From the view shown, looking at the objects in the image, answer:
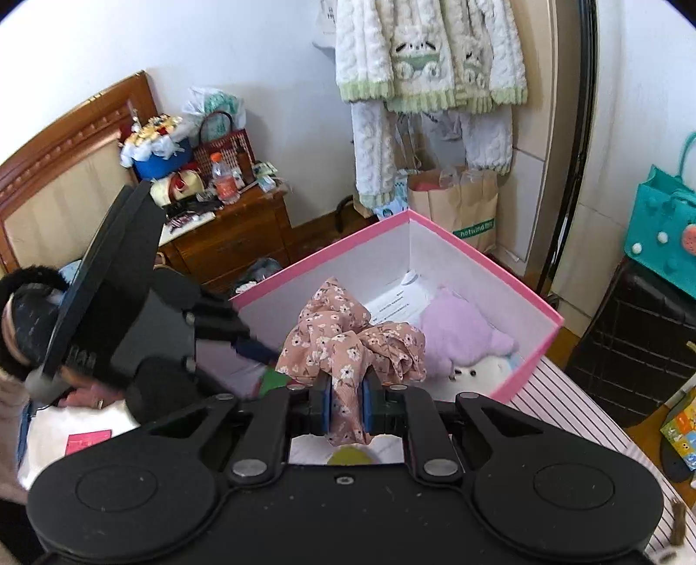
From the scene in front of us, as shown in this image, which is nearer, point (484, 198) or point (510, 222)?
point (484, 198)

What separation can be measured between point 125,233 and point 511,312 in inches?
11.24

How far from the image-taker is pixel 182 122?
817 mm

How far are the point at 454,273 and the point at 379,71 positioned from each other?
0.546 meters

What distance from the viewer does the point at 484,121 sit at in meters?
0.838

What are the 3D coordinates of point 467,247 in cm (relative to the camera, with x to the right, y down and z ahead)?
(11.2, -4.9, 27.8)

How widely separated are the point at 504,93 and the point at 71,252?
147.1 cm

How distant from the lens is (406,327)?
16.5 cm

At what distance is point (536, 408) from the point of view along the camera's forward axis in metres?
0.266

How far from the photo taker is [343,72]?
0.598 meters

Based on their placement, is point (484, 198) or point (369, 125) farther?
point (484, 198)

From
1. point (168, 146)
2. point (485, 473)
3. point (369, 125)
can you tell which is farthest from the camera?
point (168, 146)

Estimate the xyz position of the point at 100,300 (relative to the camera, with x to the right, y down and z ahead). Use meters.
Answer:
(-0.110, 0.000, 0.116)

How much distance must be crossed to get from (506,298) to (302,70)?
48.27 inches

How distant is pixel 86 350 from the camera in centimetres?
11.5

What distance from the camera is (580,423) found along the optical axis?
241 mm

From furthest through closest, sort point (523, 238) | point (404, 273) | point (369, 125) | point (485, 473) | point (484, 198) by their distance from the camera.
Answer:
point (523, 238)
point (484, 198)
point (369, 125)
point (404, 273)
point (485, 473)

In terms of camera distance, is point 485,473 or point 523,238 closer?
point 485,473

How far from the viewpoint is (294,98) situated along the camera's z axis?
3.585 feet

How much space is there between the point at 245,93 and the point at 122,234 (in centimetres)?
118.2

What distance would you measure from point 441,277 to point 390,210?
0.895 meters

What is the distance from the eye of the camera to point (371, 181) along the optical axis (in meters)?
0.852

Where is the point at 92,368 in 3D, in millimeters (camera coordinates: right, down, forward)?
(-120, 32, 118)
